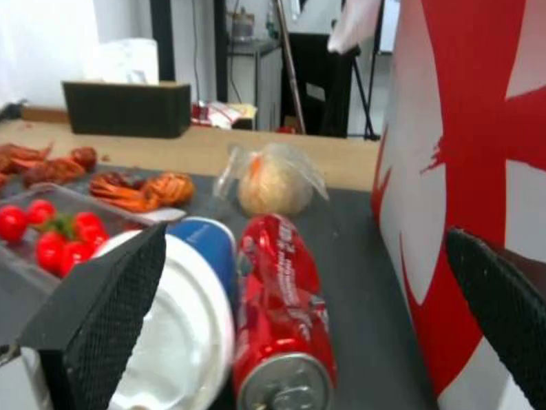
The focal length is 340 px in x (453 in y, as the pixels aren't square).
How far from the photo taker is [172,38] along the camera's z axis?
87.2cm

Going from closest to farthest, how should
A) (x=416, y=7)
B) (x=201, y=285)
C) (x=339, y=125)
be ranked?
(x=201, y=285), (x=416, y=7), (x=339, y=125)

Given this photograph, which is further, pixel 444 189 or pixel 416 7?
pixel 416 7

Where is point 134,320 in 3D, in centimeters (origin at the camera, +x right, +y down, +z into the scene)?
(-4.0, 2.5, 9.6)

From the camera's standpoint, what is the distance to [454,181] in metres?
0.184

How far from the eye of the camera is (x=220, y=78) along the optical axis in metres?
1.378

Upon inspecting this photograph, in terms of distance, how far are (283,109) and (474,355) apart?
2.704 meters

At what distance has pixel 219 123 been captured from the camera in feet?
3.860

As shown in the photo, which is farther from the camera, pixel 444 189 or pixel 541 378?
pixel 444 189

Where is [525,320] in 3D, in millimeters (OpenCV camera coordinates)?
(62, 21, 80)

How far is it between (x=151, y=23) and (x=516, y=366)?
92.5 centimetres

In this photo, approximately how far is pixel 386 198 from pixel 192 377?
21.2 centimetres

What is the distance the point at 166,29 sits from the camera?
85.1cm

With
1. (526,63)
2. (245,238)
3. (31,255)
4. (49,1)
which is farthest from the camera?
(49,1)

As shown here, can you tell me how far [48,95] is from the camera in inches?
30.34

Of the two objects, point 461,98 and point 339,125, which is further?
point 339,125

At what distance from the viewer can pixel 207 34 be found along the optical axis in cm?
125.3

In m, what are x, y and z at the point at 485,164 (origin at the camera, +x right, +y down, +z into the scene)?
(0.101, -0.014, 0.158)

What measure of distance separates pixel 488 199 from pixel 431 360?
0.297 feet

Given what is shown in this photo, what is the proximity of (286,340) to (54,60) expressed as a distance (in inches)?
31.58

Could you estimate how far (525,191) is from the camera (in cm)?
13.4

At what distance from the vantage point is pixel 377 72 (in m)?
2.566

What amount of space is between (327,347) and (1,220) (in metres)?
0.339
